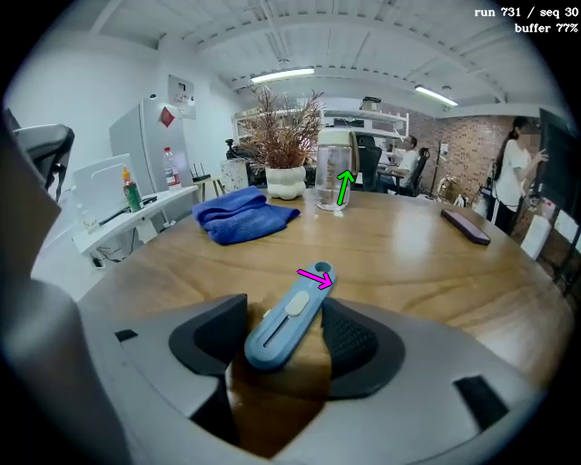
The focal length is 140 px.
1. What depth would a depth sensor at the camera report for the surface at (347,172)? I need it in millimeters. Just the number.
240
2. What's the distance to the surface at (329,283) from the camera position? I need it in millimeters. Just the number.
117
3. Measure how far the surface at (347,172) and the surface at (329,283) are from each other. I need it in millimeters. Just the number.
217
